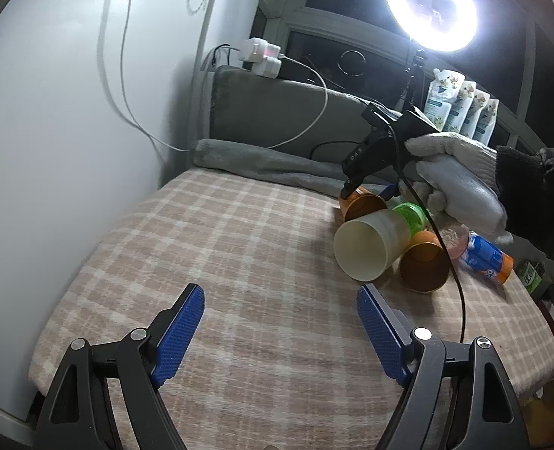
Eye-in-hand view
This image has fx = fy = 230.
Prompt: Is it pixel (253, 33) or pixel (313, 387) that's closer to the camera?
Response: pixel (313, 387)

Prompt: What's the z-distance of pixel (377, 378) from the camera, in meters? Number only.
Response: 0.161

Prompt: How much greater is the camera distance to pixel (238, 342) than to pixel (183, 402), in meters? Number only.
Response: 0.054

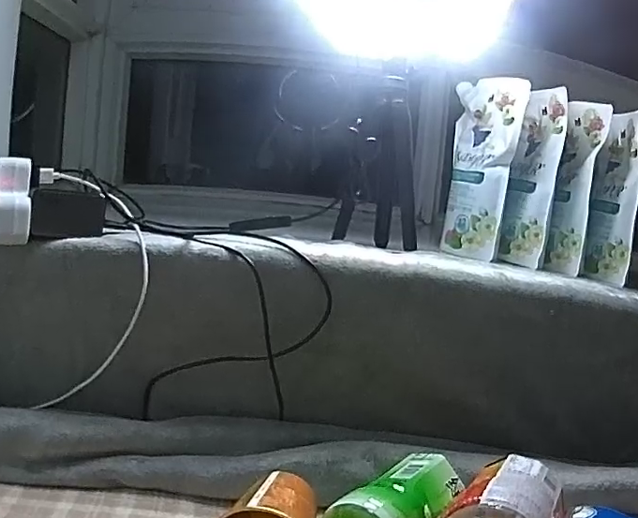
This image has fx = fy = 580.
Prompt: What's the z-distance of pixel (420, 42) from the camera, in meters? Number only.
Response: 0.547

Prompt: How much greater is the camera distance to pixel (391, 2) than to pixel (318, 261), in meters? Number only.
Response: 0.074

